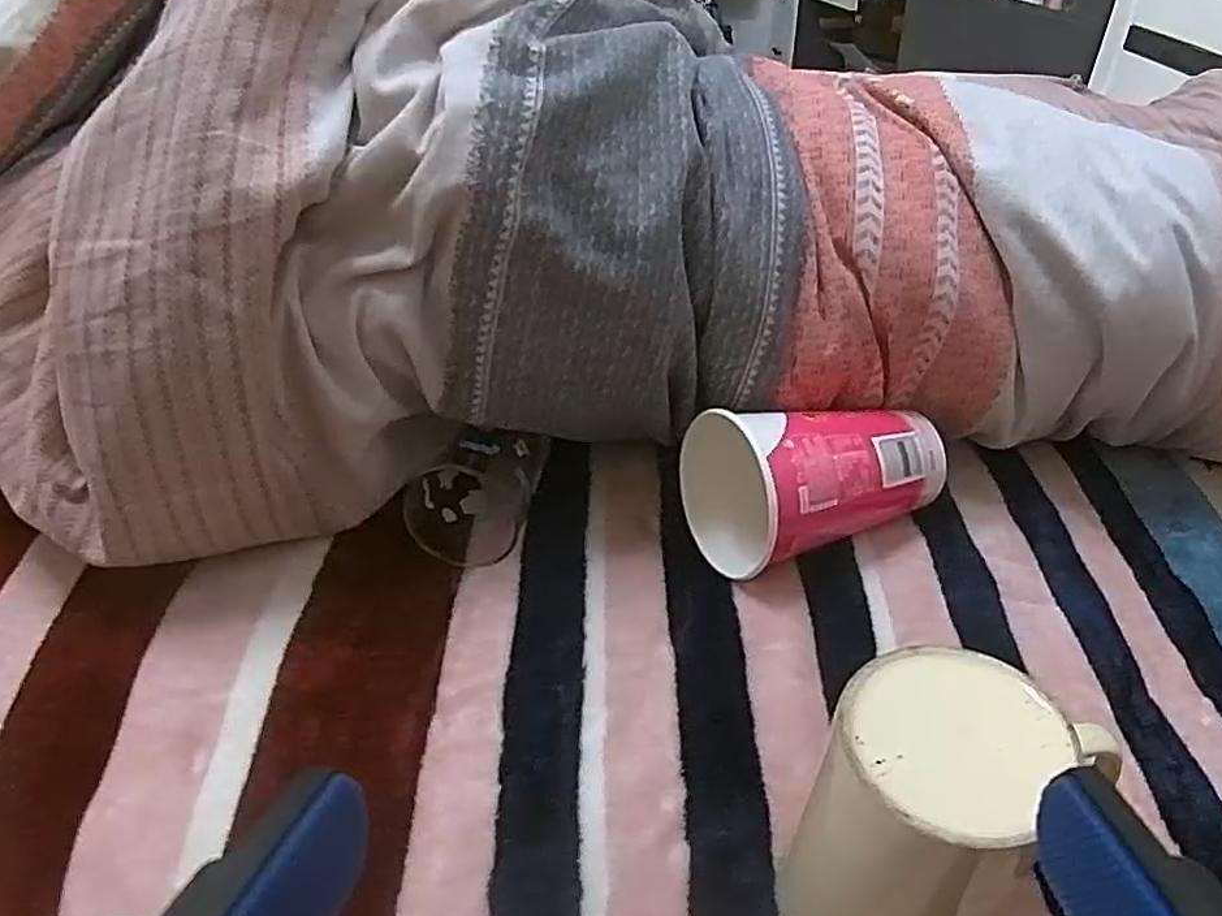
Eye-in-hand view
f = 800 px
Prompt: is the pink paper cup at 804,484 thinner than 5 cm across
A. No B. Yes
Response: A

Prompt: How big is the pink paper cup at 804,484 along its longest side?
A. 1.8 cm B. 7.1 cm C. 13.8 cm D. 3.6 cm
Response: C

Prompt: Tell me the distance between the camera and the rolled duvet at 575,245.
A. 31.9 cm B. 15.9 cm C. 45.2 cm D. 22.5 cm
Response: A

